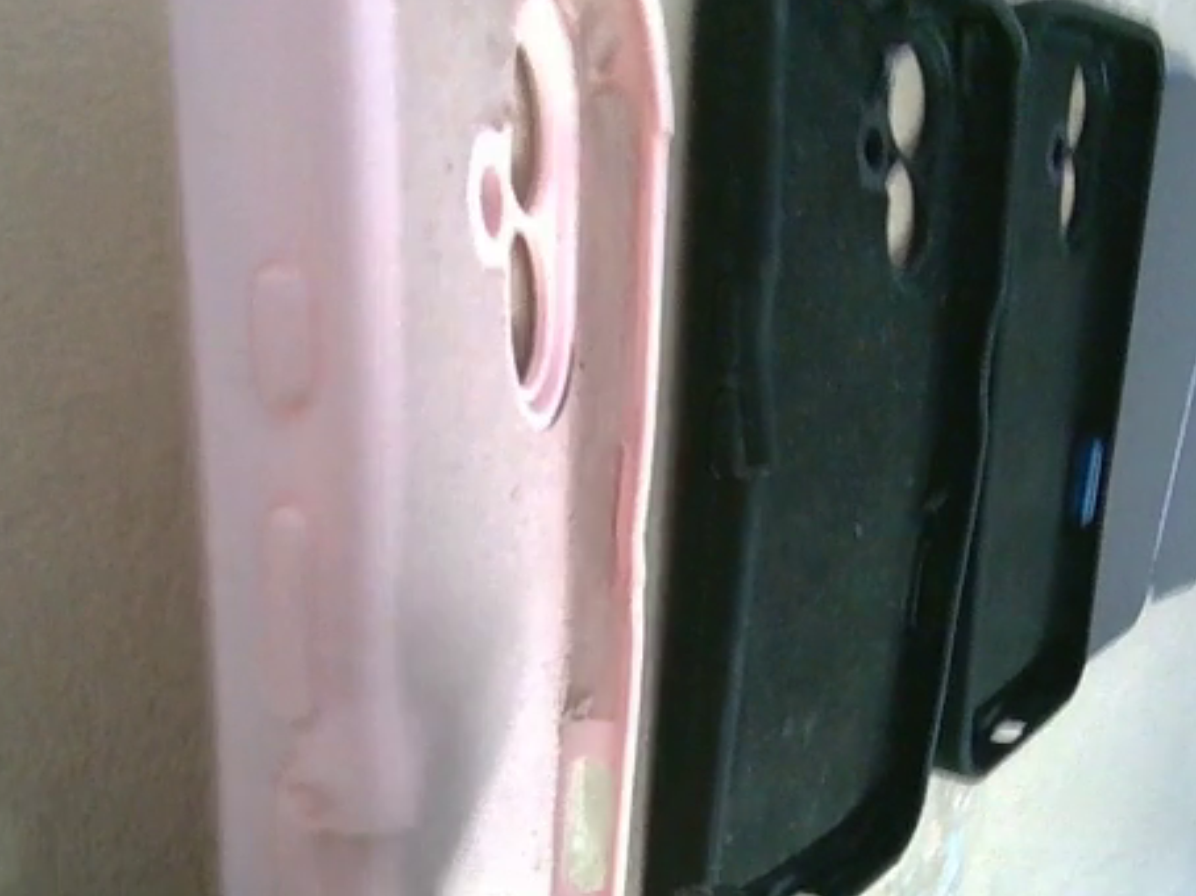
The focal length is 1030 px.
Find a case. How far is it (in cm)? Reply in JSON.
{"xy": [1091, 61], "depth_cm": 21.1}
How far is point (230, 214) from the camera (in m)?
0.06
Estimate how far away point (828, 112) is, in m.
0.14
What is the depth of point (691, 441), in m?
0.14
